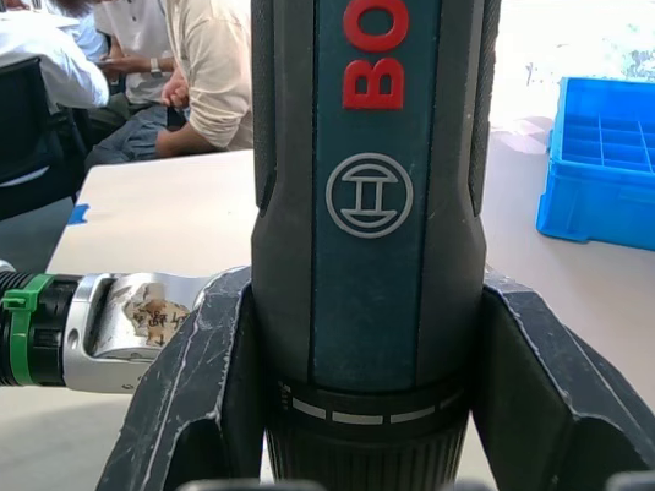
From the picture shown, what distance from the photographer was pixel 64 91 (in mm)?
1226

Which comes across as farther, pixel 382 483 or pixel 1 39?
pixel 1 39

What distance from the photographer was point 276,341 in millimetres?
75

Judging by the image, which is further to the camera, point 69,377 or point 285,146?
point 69,377

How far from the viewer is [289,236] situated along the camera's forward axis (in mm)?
69

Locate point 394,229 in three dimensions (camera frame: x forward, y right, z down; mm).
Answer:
(66, 9, -2)

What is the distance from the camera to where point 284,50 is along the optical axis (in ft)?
0.20

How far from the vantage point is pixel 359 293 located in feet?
0.22

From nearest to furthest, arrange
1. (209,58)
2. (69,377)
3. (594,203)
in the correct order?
1. (69,377)
2. (594,203)
3. (209,58)

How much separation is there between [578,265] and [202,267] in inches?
13.22

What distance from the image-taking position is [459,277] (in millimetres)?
70

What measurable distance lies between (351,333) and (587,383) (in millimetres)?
31

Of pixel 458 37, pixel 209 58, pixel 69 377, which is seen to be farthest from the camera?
pixel 209 58

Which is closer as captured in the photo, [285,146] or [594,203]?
[285,146]

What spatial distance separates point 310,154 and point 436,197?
0.060 ft

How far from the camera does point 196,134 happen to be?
1.07 meters

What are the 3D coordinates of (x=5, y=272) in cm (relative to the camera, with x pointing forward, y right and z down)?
(23.8, -16.2, 1.4)

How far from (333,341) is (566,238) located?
440 mm

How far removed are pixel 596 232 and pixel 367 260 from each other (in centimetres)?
44.6

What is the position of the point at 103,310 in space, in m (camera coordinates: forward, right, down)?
(0.236, -0.111, 0.032)

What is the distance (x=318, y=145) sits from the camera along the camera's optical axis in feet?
0.21

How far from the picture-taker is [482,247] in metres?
0.07

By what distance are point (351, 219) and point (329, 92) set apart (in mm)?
17
